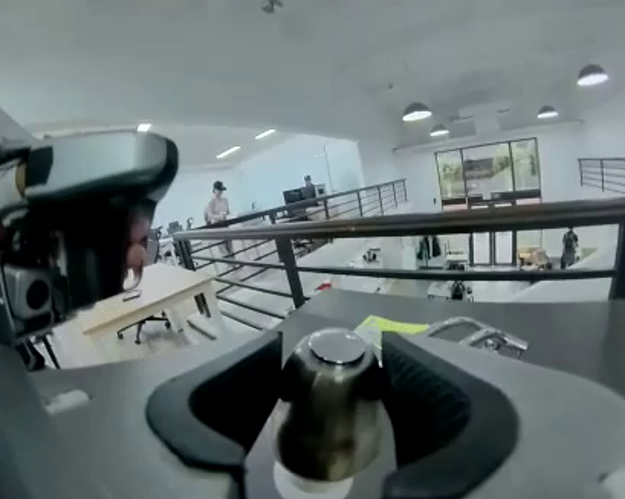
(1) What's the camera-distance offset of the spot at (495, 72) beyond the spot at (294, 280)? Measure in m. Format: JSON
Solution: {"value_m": 2.14}
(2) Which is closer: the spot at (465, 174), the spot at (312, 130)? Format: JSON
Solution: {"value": "spot at (312, 130)"}
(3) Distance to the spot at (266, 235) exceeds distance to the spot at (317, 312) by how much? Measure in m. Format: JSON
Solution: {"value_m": 0.45}
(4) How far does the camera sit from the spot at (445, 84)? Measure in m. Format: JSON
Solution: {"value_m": 4.21}
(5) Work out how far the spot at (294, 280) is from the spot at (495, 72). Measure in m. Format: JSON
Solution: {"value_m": 6.39}
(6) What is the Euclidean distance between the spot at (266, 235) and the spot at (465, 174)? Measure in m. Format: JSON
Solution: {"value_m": 7.63}
